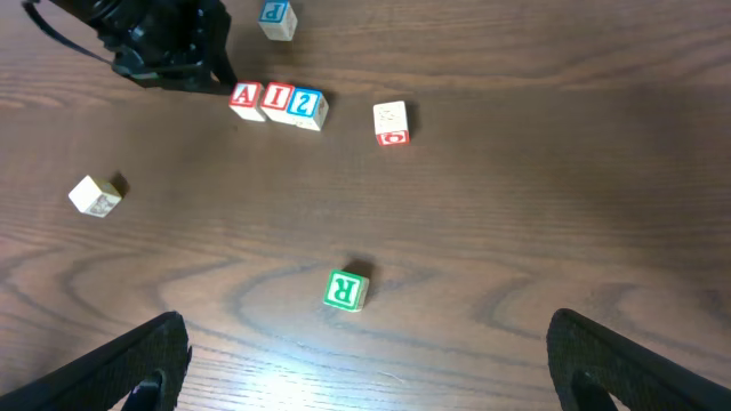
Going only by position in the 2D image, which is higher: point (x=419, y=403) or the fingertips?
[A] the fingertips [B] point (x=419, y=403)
A
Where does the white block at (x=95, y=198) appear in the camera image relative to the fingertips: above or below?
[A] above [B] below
A
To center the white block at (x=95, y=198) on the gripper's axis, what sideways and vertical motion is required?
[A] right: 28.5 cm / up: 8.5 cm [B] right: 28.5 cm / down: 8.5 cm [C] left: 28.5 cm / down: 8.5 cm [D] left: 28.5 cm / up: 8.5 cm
C
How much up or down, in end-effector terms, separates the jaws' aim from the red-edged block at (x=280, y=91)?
Up: 1.9 cm.
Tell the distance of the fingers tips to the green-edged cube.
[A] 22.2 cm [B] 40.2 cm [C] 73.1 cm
A
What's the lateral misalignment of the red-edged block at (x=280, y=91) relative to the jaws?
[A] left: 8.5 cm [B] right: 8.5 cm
A
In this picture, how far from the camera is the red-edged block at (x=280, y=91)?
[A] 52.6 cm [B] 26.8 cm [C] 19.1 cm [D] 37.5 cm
D
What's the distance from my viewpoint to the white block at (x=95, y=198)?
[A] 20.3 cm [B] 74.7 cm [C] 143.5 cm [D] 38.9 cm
D
